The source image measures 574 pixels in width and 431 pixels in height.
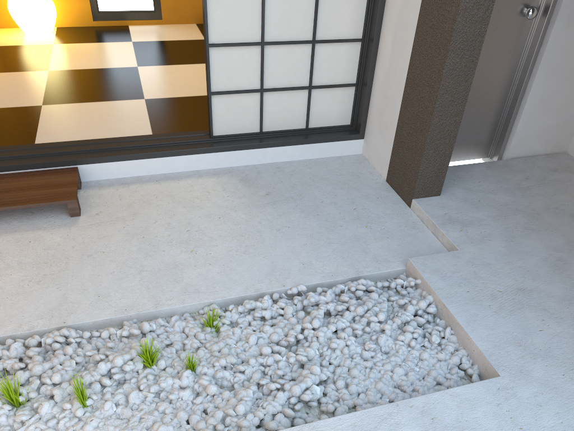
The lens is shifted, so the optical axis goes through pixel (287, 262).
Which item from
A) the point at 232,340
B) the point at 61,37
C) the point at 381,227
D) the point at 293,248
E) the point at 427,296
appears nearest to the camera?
the point at 232,340

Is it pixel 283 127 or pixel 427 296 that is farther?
pixel 283 127

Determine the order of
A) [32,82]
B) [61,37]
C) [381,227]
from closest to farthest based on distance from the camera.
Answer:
[381,227] → [32,82] → [61,37]

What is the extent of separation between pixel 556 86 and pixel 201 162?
2.16 m

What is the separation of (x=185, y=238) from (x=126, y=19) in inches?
137

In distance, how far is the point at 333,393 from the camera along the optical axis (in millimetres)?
1800

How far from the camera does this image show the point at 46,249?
232 centimetres

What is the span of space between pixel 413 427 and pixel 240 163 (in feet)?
6.43

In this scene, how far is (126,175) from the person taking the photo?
9.42 ft

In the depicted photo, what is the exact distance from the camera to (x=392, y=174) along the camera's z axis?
2.91 metres

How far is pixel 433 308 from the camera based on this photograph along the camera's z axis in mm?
2115

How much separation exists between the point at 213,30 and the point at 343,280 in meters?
1.50

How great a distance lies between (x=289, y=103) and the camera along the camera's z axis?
3.01m

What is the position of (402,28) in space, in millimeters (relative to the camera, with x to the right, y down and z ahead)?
(599, -1213, 2574)

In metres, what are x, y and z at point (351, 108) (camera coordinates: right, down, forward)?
(0.41, -0.98, 3.15)

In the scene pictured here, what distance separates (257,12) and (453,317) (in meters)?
1.87

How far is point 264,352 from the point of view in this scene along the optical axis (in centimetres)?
191

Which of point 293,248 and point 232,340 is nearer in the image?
point 232,340

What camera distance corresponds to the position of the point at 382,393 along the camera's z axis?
1.82m

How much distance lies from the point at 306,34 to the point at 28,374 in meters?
2.21

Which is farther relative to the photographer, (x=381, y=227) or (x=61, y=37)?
(x=61, y=37)

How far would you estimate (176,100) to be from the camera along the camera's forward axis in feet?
11.4

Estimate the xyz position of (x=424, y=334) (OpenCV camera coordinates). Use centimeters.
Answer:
(58, 30, 208)
